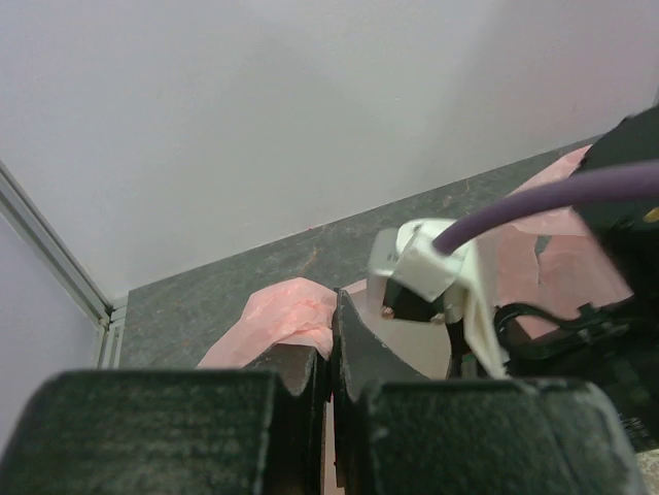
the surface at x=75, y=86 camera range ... 0.534 m
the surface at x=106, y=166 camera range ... 0.602 m
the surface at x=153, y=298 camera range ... 0.694 m
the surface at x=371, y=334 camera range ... 0.102 m
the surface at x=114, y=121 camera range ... 0.572 m
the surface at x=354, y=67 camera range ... 0.629 m
